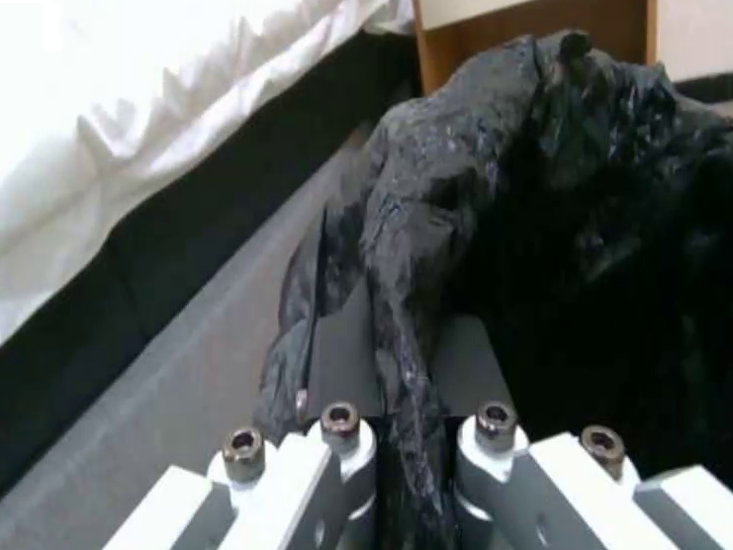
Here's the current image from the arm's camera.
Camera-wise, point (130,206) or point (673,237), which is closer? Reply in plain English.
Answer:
Point (673,237) is closest.
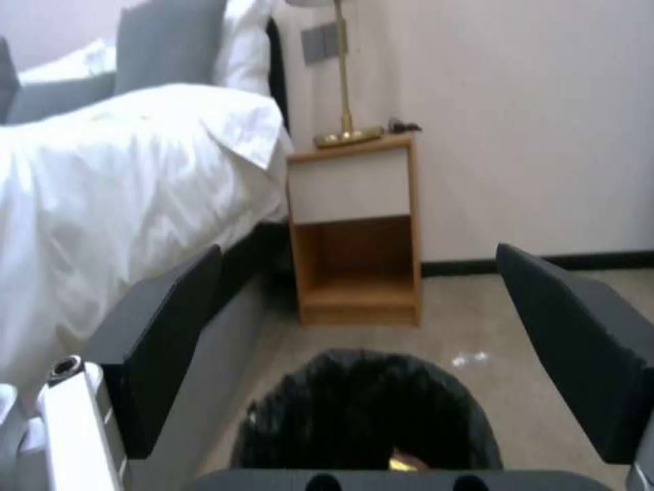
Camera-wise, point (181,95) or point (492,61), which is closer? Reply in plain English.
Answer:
Point (181,95) is closest.
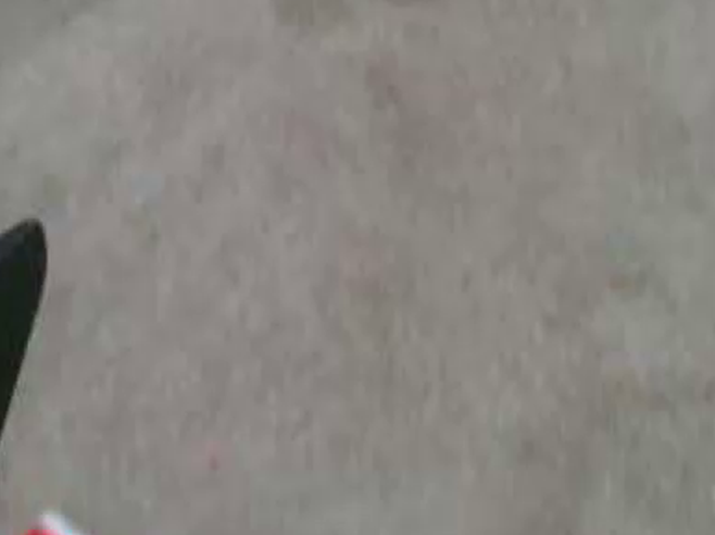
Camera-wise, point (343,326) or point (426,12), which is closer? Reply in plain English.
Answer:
Point (343,326) is closest.
